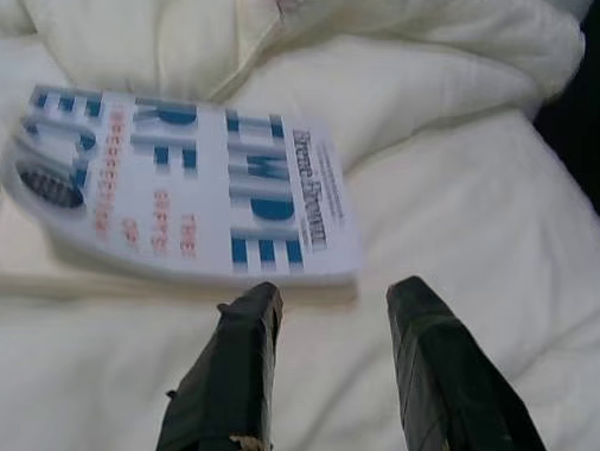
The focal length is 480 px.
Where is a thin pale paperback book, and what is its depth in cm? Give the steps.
Position in the image: (171, 190)
Edges: (1, 183), (344, 189)
Apparent span = √((344 − 1)² + (189 − 183)²) = 343 px
Real span ≈ 19.7 cm
Distance = focal length × real span / apparent span = 480 × 19.7 / 343 = 27.6 cm
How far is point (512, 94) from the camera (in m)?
0.483
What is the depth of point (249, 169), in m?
0.306
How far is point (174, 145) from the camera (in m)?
0.300
